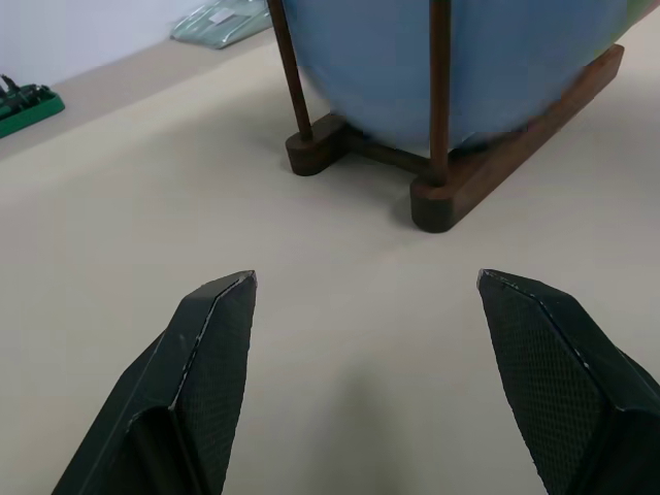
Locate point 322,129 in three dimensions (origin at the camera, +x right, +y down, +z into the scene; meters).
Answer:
(-0.004, -0.074, 0.253)

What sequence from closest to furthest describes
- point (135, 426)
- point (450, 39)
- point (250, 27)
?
1. point (135, 426)
2. point (450, 39)
3. point (250, 27)

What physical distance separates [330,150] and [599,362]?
207 mm

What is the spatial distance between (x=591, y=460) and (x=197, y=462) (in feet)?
0.197

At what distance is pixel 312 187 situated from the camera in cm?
23.5

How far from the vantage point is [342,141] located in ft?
0.831

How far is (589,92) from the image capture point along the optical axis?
0.822 feet

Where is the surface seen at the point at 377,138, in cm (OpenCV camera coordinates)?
(2.8, -6.4, 23.5)

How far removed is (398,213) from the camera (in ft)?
0.674

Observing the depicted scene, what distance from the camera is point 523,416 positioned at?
8.0cm

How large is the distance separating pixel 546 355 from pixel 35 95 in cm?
53.3

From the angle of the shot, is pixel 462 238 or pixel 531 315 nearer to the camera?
pixel 531 315

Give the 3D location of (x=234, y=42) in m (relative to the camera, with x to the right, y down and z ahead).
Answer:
(-0.120, -0.261, 0.512)

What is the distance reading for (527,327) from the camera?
78mm

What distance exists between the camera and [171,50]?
1.789 feet

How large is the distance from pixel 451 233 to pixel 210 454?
5.88 inches

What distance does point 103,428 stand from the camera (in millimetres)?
57

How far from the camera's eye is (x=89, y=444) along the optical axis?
0.056m

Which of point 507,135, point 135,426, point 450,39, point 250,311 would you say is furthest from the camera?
point 507,135

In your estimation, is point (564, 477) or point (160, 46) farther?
point (160, 46)

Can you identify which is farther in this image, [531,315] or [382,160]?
[382,160]

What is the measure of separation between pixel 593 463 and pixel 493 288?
0.135ft

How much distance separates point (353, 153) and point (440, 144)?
8.8cm
